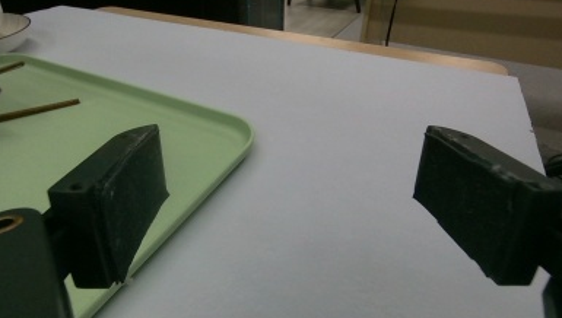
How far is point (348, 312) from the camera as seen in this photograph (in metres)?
0.15

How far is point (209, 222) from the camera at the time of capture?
0.652 ft

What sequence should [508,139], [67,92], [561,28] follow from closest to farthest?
1. [508,139]
2. [67,92]
3. [561,28]

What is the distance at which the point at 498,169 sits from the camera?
0.248 feet

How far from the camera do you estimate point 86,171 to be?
7.2 cm

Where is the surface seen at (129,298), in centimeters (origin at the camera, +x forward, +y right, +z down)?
(15.9, -7.7, 7.1)

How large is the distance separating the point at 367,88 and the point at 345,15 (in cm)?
272.0

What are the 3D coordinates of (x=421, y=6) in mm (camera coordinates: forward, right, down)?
(1267, 562, -613)

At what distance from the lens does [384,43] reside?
4.604ft

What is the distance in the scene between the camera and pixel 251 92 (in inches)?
13.17

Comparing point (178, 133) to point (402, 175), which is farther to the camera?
point (178, 133)

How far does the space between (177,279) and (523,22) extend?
1.49 m

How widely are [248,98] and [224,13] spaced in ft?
4.67

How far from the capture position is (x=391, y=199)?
0.699ft

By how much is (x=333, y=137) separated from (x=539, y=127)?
1853 millimetres

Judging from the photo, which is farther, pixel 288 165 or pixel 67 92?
pixel 67 92

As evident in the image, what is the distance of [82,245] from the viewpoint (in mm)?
69
